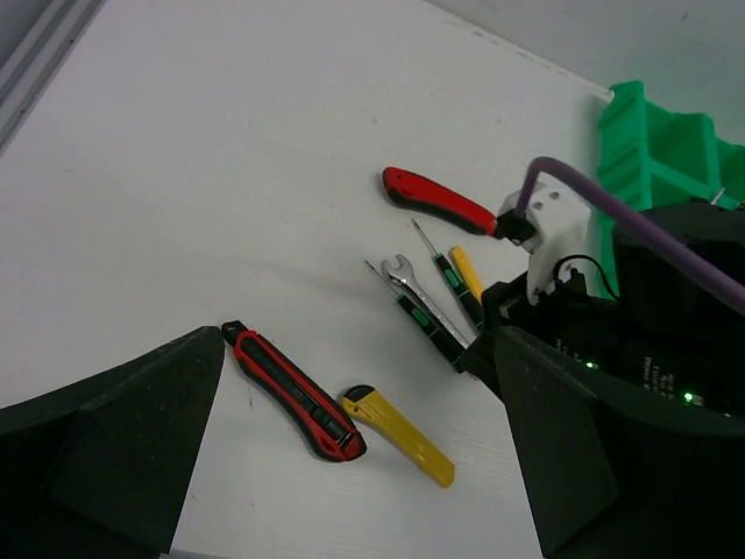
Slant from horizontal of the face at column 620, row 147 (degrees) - 89 deg
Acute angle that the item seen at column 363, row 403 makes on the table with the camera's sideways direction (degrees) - 34 deg
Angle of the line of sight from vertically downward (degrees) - 28 deg
